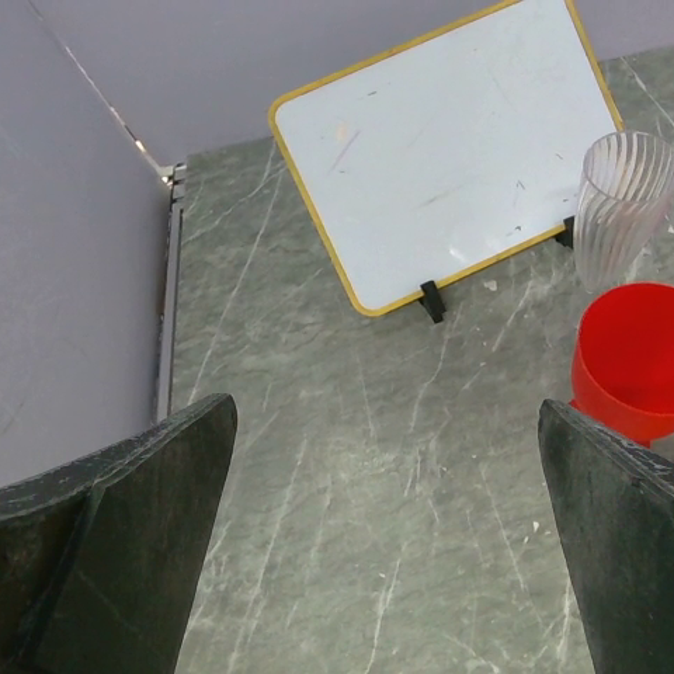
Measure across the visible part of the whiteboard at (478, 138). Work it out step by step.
Actual size ~ 29.5 cm
Edge pixels: (312, 214), (601, 83)
Size in pixels = sqrt((601 - 312)**2 + (214 - 83)**2) = 317 px
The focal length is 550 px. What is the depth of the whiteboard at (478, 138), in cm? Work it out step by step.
Distance = focal length * actual size / size in pixels = 550 * 29.5 / 317 = 51.2 cm
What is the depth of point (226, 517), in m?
0.470
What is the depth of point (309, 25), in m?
0.559
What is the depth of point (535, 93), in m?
0.503
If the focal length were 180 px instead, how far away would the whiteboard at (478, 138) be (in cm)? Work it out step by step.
Distance = focal length * actual size / size in pixels = 180 * 29.5 / 317 = 16.8 cm
